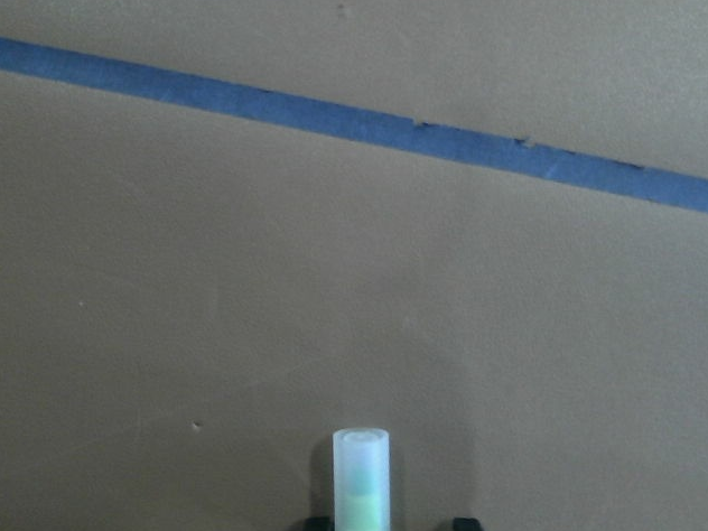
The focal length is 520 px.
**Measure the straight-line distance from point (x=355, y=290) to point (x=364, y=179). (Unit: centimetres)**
My estimate is 3.3 cm.

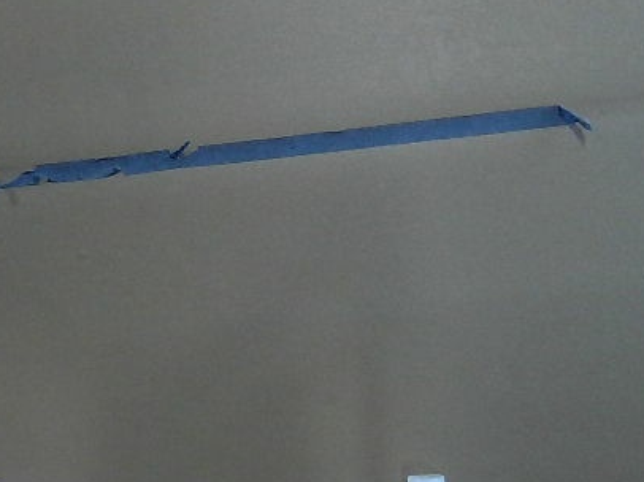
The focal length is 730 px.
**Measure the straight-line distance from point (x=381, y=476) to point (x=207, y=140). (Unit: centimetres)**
My estimate is 17.4 cm.

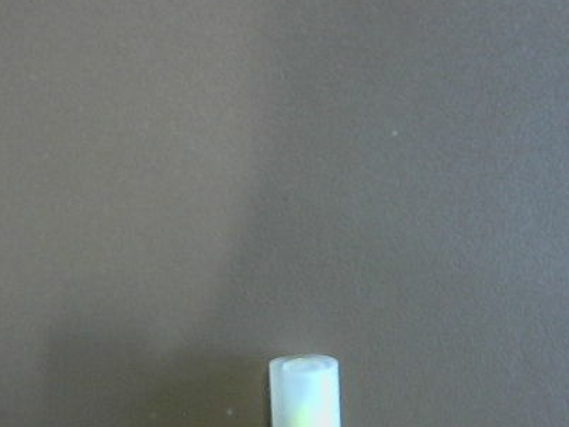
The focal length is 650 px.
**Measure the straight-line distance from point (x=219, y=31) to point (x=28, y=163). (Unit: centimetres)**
My estimate is 5.4 cm.

